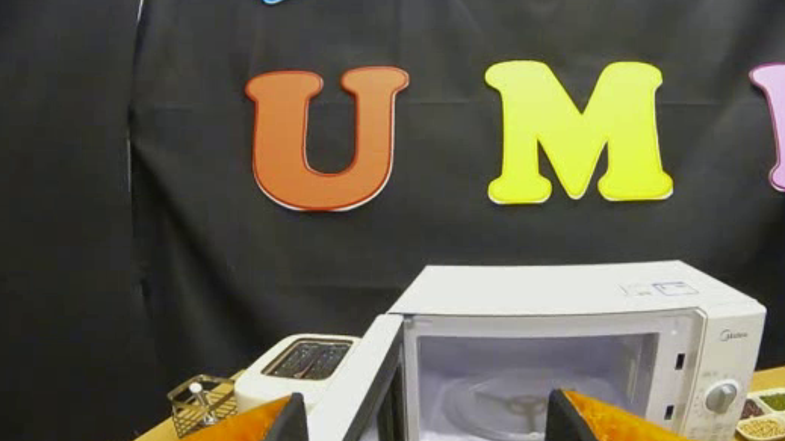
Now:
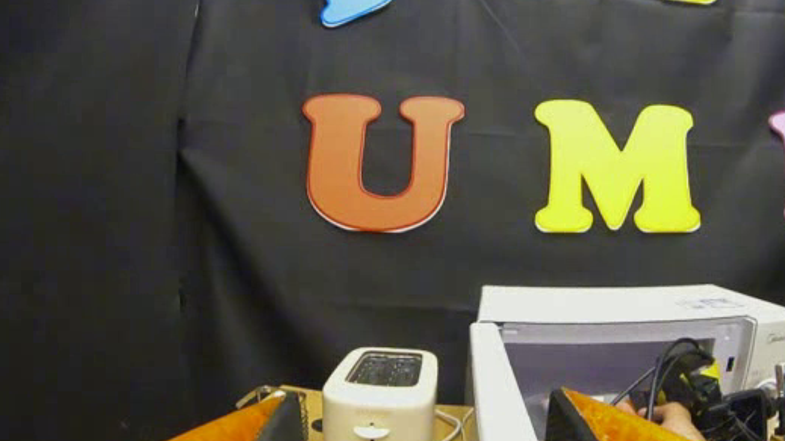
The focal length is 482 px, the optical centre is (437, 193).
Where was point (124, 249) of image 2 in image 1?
[84, 243]
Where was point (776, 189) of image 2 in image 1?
[759, 150]
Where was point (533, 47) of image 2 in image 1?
[482, 7]
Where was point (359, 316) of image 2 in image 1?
[311, 298]
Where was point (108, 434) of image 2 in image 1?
[86, 423]
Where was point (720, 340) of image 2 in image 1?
[666, 335]
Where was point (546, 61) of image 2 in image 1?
[497, 21]
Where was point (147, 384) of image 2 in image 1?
[119, 372]
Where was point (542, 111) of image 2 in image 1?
[493, 74]
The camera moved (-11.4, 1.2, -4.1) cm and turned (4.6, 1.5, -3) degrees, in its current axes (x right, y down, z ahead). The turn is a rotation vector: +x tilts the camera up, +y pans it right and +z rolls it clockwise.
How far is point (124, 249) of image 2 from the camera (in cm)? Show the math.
Match in image 1: (84, 243)
Lens distortion: too large to triangulate
Depth ≈ 70.9 cm
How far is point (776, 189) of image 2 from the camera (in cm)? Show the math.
Match in image 1: (759, 150)
Lens distortion: too large to triangulate
Depth ≈ 81.1 cm
